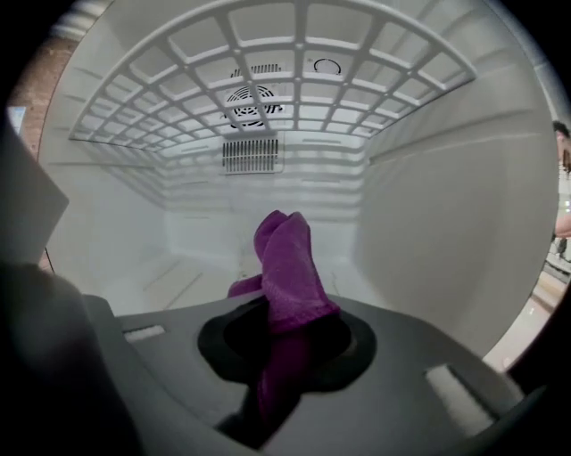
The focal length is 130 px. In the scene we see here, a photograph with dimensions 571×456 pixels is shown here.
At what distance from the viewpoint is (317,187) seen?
191mm

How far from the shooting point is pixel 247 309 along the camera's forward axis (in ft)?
0.24

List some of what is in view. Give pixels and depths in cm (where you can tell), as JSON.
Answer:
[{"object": "purple cloth", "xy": [287, 267], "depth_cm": 8.9}, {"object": "fridge", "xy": [428, 204]}]

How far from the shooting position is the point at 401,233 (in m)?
0.11

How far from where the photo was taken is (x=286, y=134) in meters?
0.17

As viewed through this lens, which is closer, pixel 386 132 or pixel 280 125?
pixel 386 132

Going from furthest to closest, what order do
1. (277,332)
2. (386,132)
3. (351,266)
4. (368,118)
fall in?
(351,266) → (368,118) → (386,132) → (277,332)

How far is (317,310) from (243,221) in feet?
0.55

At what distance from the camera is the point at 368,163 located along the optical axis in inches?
6.33

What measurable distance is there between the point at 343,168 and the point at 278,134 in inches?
4.17

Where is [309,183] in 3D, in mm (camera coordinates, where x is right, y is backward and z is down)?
(28, -191, -61)

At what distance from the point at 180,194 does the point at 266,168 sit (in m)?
0.16

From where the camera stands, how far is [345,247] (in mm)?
209

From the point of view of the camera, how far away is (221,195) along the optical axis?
196 mm

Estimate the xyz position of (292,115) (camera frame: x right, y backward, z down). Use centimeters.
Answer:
(0.3, -12.0, -11.7)

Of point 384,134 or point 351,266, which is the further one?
point 351,266

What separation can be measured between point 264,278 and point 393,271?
12.4 centimetres

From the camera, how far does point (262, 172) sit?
189 millimetres
